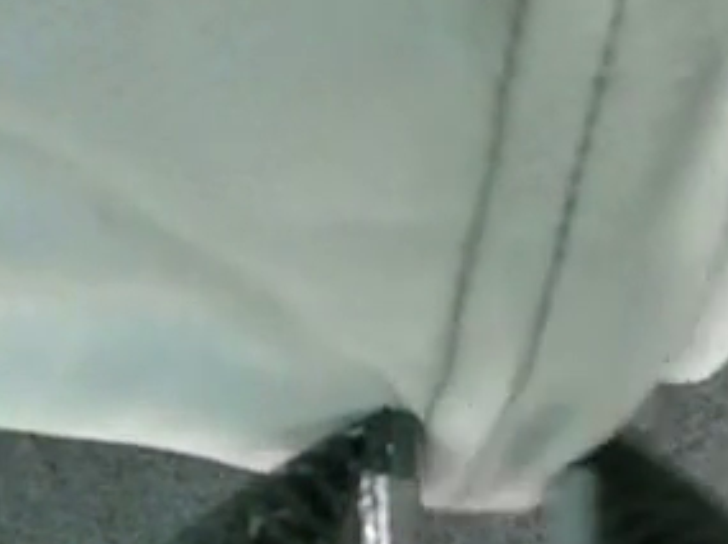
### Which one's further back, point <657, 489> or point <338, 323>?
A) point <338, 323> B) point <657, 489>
A

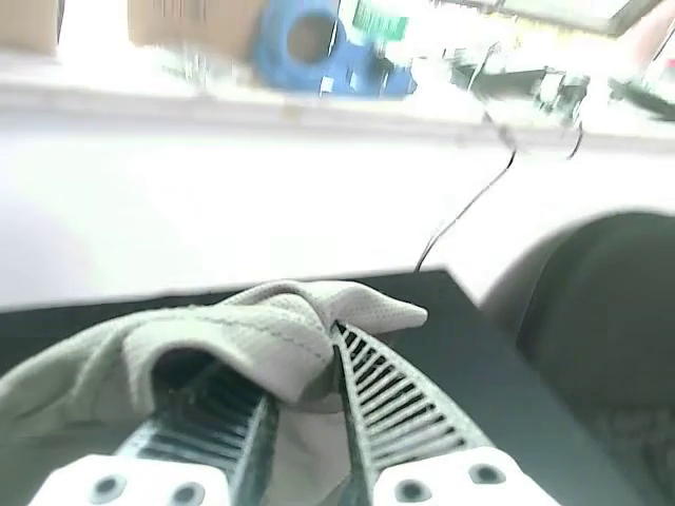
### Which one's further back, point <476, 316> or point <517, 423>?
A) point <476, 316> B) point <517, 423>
A

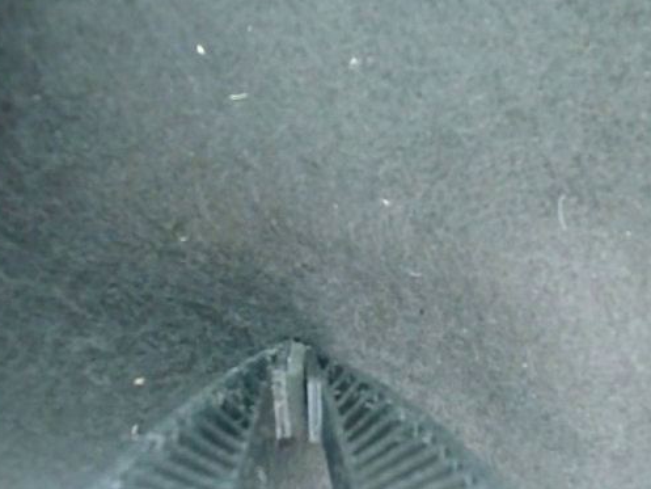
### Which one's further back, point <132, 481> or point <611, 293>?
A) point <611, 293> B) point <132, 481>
A

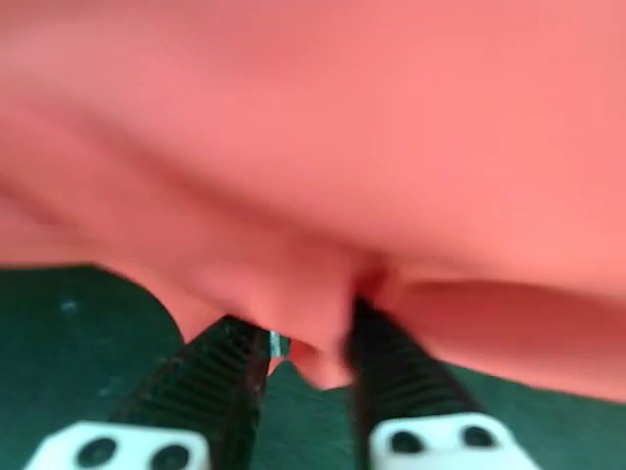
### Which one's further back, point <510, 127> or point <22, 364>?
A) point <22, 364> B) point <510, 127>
A

